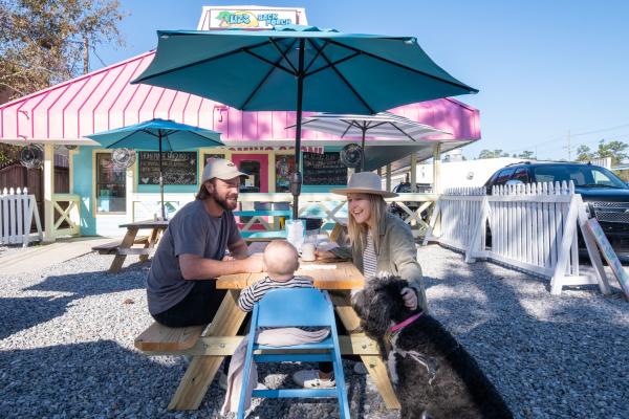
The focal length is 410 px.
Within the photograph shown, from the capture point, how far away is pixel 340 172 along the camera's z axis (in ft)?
42.9

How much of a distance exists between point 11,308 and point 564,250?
7.19 meters

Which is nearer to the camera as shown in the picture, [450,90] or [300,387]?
[300,387]

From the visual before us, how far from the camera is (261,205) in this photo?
34.8 feet

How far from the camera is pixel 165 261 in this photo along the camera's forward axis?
8.89 feet

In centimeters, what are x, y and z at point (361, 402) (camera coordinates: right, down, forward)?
(31, 130, 275)

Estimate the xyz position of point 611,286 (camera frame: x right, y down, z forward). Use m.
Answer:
(4.26, 1.10, 5.87)

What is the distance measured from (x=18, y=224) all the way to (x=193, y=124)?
16.4 ft

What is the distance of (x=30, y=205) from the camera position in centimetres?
1032

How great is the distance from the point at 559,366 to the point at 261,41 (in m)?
3.67

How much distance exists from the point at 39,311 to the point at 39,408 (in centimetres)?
264

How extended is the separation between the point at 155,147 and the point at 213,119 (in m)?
2.53

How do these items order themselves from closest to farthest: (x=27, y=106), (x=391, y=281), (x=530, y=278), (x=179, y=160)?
(x=391, y=281)
(x=530, y=278)
(x=27, y=106)
(x=179, y=160)

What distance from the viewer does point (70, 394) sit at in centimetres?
286

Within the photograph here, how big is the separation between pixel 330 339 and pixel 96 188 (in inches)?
487

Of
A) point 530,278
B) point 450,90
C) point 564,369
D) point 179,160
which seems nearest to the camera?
point 564,369

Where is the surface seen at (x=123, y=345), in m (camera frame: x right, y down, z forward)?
(-1.78, 1.27, 3.82)

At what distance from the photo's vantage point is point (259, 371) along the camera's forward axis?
10.6ft

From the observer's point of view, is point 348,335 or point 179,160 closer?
point 348,335

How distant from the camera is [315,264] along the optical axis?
3.03 metres

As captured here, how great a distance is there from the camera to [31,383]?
3018 millimetres

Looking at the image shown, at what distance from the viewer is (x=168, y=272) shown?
2693 millimetres
